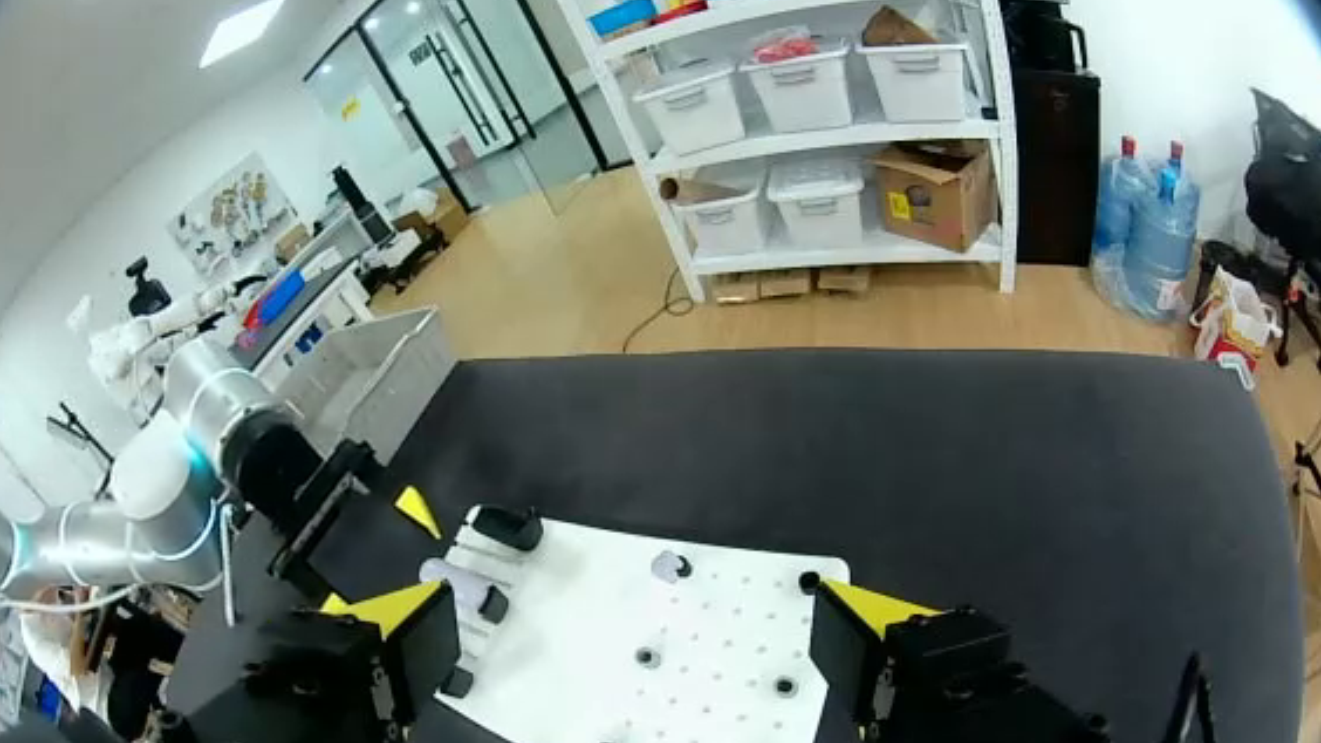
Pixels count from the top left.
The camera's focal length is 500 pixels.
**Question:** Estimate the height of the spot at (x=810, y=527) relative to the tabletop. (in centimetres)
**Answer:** 0.0

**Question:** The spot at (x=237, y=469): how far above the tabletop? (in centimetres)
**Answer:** 18.1

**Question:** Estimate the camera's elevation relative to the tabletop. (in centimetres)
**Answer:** 27.3

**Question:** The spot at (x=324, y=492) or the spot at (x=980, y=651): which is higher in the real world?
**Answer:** spot at (x=980, y=651)

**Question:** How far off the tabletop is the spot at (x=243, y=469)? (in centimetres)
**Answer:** 17.7

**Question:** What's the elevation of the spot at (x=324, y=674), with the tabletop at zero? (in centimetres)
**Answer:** 22.7

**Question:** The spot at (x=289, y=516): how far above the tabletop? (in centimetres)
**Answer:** 11.9

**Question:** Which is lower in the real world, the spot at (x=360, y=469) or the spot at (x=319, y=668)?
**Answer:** spot at (x=360, y=469)

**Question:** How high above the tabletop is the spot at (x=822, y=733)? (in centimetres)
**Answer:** 0.0

